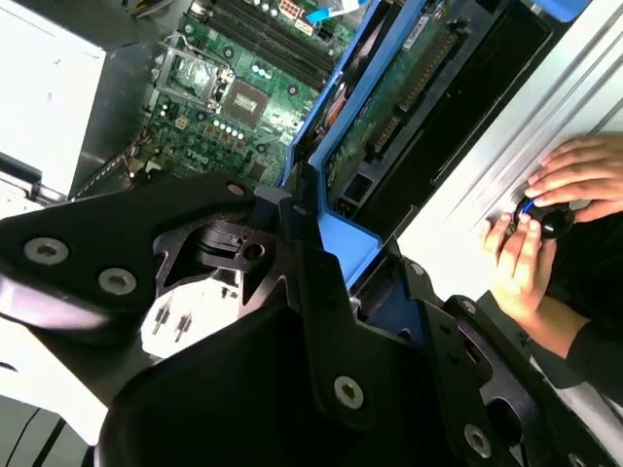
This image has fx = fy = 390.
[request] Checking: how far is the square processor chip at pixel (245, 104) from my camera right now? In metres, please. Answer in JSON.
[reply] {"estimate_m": 0.414}
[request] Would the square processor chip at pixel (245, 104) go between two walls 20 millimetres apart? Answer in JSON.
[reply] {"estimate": false}
